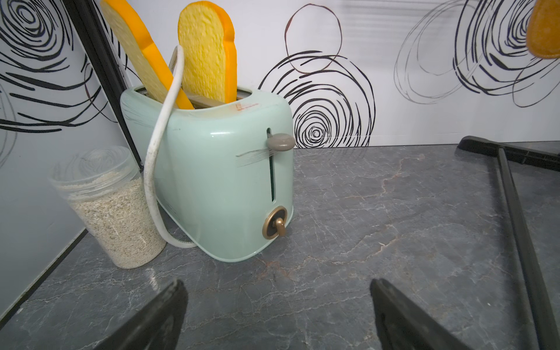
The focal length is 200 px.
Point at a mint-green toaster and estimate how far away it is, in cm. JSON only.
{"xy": [224, 184], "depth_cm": 17.7}
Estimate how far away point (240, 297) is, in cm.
21.0
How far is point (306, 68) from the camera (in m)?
0.437
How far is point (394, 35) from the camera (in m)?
0.416
